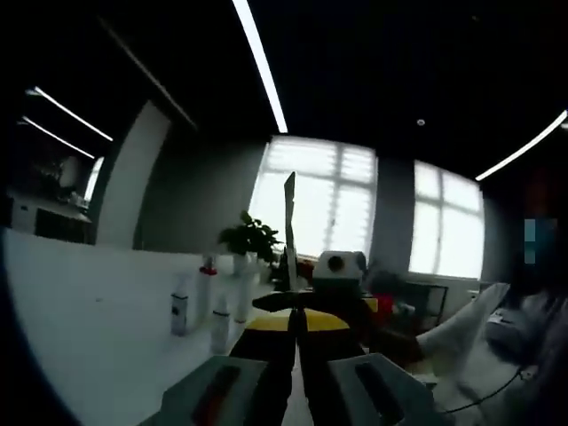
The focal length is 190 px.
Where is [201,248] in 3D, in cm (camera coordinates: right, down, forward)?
(-138.3, 35.3, 254.9)

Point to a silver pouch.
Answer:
[289,231]

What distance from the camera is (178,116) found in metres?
2.253

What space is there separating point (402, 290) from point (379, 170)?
66.95 inches

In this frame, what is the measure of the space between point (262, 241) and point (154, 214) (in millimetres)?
2379

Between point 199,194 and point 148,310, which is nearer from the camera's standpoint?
point 148,310

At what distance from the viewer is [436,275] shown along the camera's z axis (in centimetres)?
209.0

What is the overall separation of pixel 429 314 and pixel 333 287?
2.576m

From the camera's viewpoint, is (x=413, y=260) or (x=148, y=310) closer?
(x=148, y=310)

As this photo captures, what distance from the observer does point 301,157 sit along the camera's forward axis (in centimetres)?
268.4

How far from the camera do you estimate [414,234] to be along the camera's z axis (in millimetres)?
2258

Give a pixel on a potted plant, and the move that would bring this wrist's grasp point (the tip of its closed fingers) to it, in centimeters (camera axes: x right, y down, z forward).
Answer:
(251,238), offset (-23.4, 2.8, 91.2)

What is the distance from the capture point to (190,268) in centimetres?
88.0

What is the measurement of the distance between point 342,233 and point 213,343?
2308 mm

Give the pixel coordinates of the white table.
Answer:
(98, 311)

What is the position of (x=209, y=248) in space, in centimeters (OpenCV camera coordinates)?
(-123.6, 35.8, 253.1)

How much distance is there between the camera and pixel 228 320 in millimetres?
274

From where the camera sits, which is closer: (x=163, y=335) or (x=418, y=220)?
(x=163, y=335)

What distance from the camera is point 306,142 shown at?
2.729 meters

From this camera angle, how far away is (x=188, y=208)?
8.763 feet
